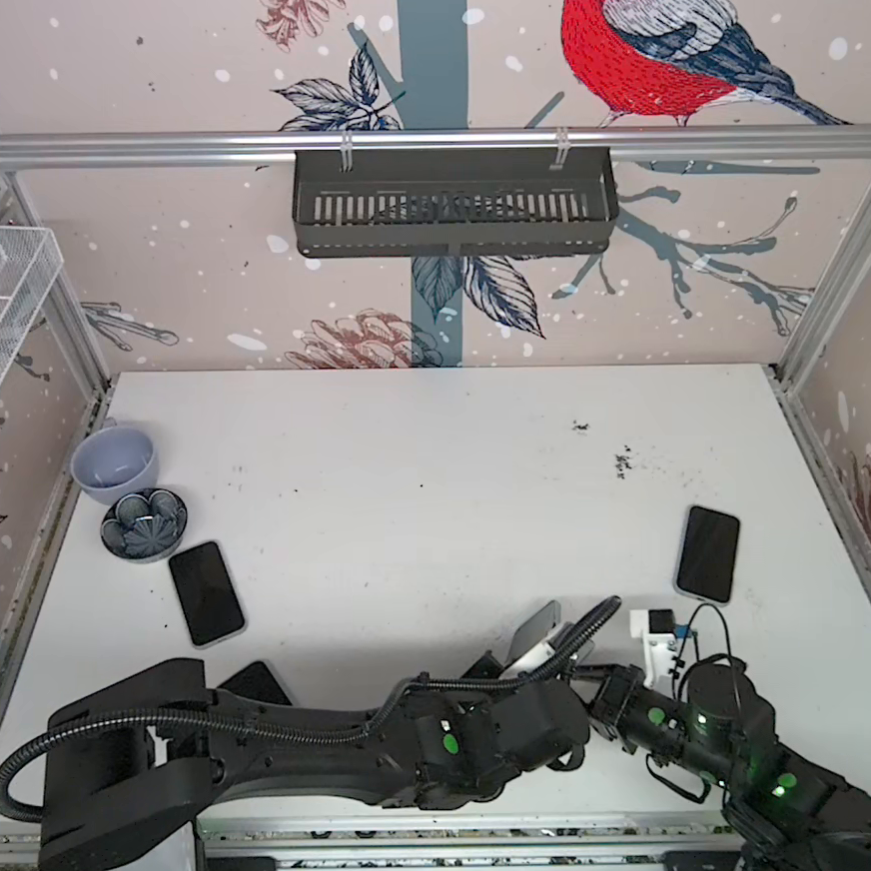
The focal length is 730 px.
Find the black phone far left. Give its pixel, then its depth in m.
(213, 610), 0.958 m
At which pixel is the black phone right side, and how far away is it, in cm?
(719, 531), 105.2 cm
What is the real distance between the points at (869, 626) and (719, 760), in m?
0.425
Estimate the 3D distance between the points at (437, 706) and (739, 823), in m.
0.291
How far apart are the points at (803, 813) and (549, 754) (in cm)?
22.3
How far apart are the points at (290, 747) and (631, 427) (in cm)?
85.9
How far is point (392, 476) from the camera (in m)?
1.113
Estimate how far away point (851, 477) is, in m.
1.124
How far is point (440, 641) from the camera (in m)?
0.928
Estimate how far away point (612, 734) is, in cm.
72.8
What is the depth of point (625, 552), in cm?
101.3
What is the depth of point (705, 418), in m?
1.204
